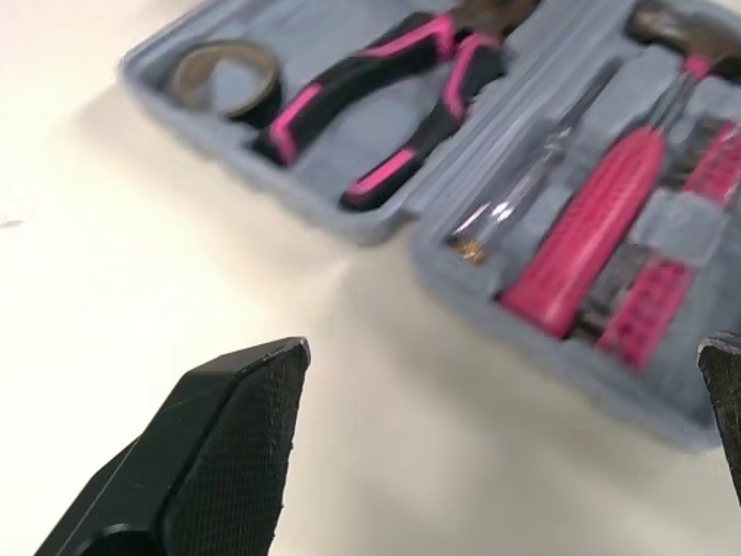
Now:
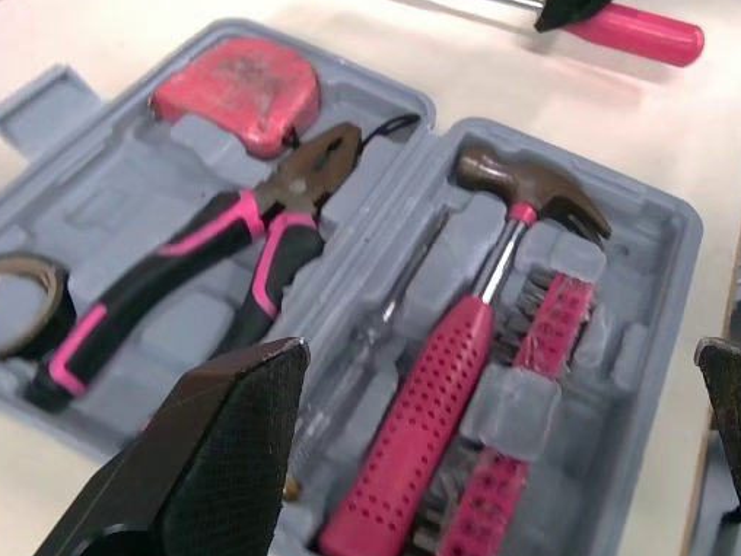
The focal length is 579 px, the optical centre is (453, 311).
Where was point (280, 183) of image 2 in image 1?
[470, 11]
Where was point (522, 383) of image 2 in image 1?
[690, 206]
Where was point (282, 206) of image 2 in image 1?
[471, 29]
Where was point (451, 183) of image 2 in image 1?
[626, 34]
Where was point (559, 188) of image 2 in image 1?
[732, 50]
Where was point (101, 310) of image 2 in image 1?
[312, 93]
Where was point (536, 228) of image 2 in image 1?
[708, 80]
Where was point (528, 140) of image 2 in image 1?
[706, 3]
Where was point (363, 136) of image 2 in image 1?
out of view
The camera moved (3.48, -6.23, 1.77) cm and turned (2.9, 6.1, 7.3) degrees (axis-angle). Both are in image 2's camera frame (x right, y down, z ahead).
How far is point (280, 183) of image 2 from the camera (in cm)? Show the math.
Match in image 1: (470, 11)
Lens distortion: small
Without the rotation = (470, 11) rotated by (-2.9, -6.1, -7.3) degrees = (373, 50)
Parallax in y = 50 - 183 = -133 px
Pixels from centre = 50 - 311 = -261 px
Depth = (focal length * move down - pixels from centre * move ahead) / parallax = (579 * (-6.23) - (-261) * 1.77) / (-133) = (-3607.17 - (-461.97)) / (-133) = -3145.2 / (-133) = 23.6 cm
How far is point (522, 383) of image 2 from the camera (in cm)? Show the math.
Match in image 1: (690, 206)
Lens distortion: small
Without the rotation = (690, 206) rotated by (-2.9, -6.1, -7.3) degrees = (607, 215)
Parallax in y = 215 - 383 = -168 px
Pixels from centre = 215 - 311 = -96 px
Depth = (focal length * move down - pixels from centre * move ahead) / parallax = (579 * (-6.23) - (-96) * 1.77) / (-168) = (-3607.17 - (-169.92)) / (-168) = -3437.25 / (-168) = 20.5 cm
